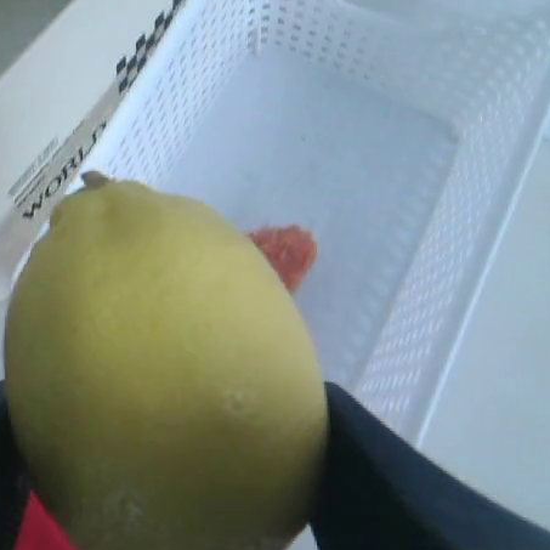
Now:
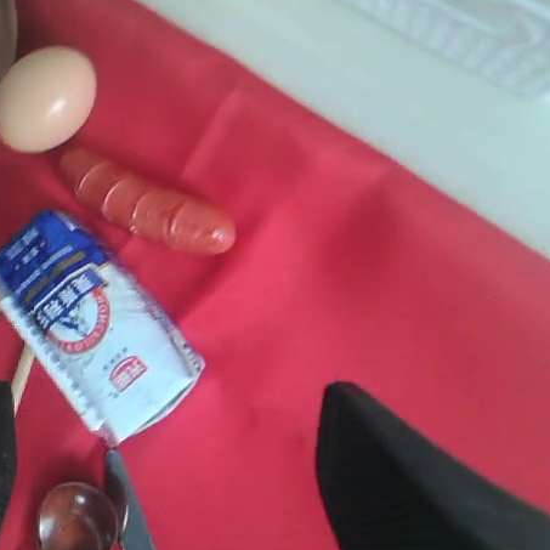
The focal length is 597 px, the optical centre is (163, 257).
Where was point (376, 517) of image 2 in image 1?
on the gripper
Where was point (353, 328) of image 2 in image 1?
out of view
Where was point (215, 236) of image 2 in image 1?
out of view
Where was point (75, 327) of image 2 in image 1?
out of view
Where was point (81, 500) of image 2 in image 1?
out of view
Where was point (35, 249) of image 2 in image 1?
out of view
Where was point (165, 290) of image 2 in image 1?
out of view
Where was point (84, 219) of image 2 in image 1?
out of view
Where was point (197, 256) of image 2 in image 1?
out of view
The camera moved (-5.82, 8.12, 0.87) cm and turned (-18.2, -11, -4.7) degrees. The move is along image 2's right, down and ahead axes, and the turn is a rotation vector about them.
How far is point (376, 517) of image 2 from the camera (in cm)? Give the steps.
In image 1: it moves with the camera, so can't triangulate
Estimated depth: about 9.4 cm
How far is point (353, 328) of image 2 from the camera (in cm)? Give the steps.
In image 1: out of view, so can't triangulate
Estimated depth: about 27.7 cm
